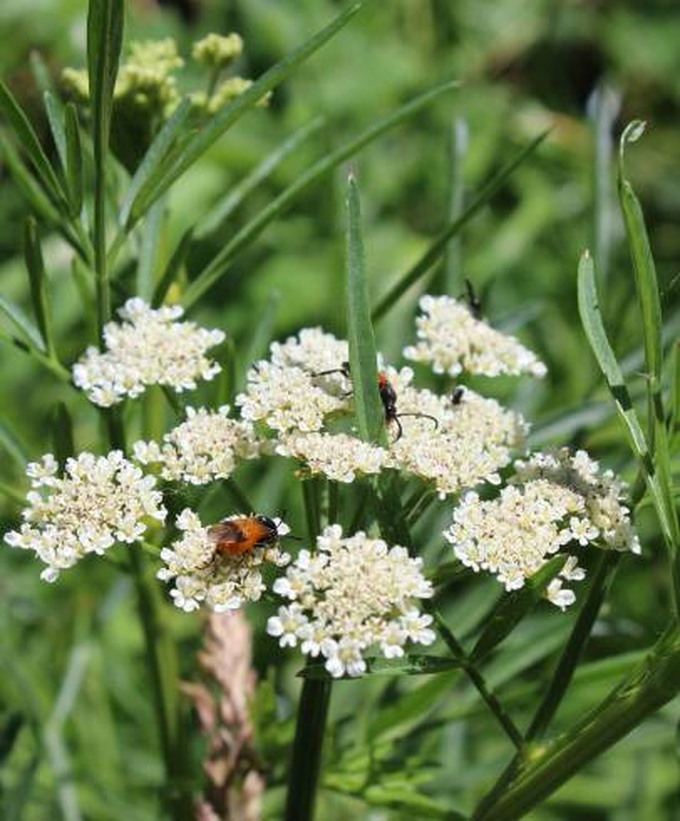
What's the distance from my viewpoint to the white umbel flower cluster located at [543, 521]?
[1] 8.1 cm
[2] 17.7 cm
2
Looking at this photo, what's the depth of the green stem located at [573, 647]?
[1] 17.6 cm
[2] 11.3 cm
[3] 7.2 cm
1
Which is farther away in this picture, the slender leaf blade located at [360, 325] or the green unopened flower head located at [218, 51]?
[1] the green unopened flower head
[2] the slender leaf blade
1
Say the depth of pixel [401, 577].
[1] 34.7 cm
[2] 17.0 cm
2
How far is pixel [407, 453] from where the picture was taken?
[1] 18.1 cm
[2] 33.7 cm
1
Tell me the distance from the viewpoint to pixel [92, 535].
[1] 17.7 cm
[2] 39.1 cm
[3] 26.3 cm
1
